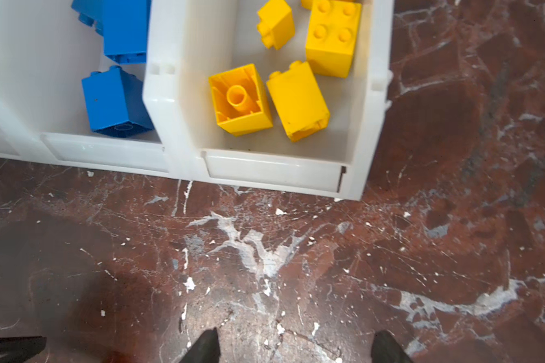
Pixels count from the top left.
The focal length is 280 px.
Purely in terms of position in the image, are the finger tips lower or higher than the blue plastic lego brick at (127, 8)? lower
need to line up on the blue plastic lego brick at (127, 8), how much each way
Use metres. left by 0.116 meters, up by 0.105 meters
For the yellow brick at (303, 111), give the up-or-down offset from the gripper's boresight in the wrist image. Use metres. up by 0.046 meters
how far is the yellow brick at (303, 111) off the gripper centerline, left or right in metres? right by 0.005 meters
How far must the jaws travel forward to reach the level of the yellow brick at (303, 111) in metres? 0.125 meters
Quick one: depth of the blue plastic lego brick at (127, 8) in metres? 0.187 meters
